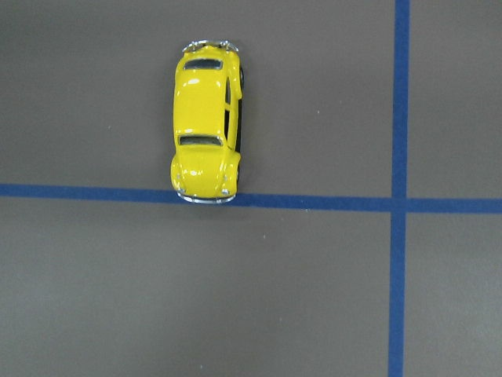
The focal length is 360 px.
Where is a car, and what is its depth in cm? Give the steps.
Position in the image: (208, 76)
Endpoints: (172, 120), (240, 122)
Apparent size = √((240 - 172)² + (122 - 120)²) = 68 px
Physical size ≈ 4.6 cm
Distance from the camera = focal length × physical size / apparent size = 360 × 4.6 / 68 = 24.4 cm
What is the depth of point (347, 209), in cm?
25.4
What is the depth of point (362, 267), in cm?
25.3
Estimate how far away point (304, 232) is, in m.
0.258
